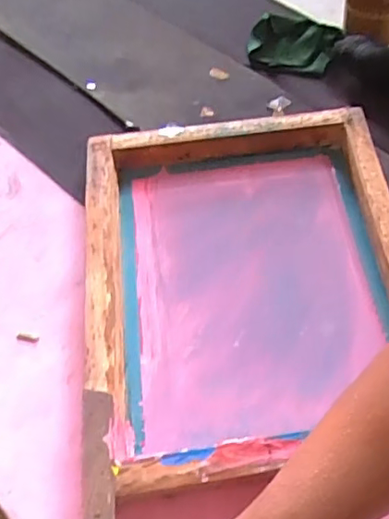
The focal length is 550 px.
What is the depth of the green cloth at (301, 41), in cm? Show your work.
Edge pixels: (252, 27), (343, 38)
Real size ≈ 14.1 cm
Apparent size = √((343 − 252)² + (38 − 27)²) = 92 px
Distance from the camera = focal length × real size / apparent size = 550 × 14.1 / 92 = 84.3 cm
